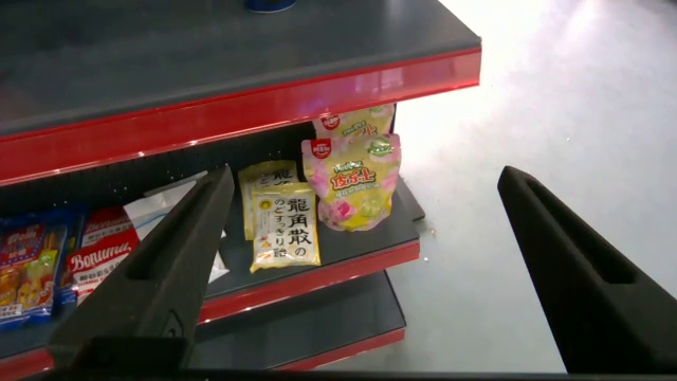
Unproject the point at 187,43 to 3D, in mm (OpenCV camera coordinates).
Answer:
(-165, -162, 377)

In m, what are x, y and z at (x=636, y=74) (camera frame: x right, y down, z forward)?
(1.641, -0.655, 1.930)

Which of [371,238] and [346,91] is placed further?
[371,238]

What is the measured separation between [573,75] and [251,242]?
2.04 m

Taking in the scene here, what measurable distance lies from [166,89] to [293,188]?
1.467 feet

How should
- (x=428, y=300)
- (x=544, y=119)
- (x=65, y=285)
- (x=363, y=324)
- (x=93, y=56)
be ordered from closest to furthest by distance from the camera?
(x=93, y=56)
(x=65, y=285)
(x=363, y=324)
(x=428, y=300)
(x=544, y=119)

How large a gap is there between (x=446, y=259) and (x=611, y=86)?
1.47m

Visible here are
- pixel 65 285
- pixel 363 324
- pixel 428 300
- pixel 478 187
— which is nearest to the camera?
pixel 65 285

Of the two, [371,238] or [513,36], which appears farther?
[513,36]

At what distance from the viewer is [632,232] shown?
1.34 metres

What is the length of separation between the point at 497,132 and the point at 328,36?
1491mm

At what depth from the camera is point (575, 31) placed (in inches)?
84.34

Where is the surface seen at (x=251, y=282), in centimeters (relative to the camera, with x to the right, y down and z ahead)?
(-16.5, 16.8, 65.5)

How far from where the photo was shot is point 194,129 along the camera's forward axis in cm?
32.2

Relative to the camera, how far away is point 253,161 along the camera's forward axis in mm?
810

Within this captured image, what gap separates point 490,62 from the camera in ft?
6.35

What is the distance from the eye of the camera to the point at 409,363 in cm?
106.3

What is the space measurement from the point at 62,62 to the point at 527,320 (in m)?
1.33

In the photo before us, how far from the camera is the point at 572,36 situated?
2.11 meters

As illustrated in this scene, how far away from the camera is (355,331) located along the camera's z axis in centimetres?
99.7

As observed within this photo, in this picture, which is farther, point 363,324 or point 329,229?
point 363,324

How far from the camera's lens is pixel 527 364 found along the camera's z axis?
1066 millimetres

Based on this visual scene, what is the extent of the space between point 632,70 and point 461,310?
1809mm
